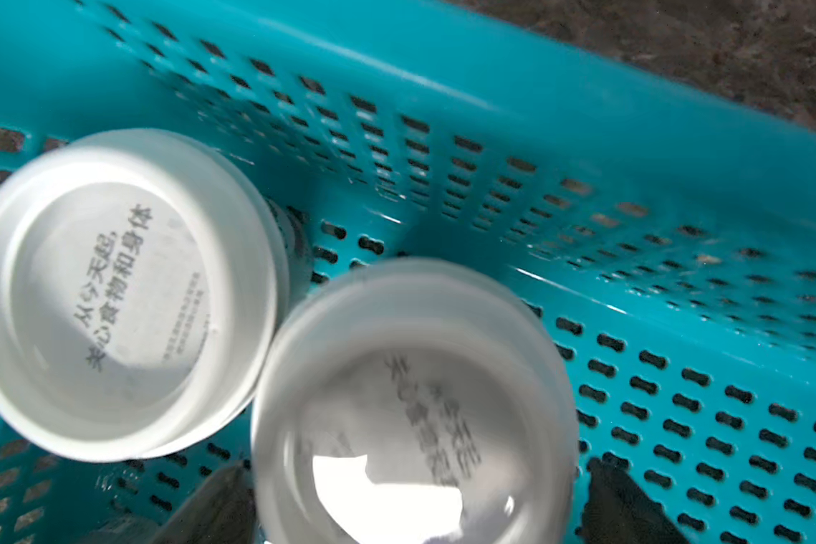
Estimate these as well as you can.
Which half of the frame is the better place to drop a tool that must not touch the neighbour cup at pixel (117, 296), left or right?

right

If I rotate the picture 270 degrees clockwise, is the gripper above or below the neighbour cup at pixel (117, 296)?

above

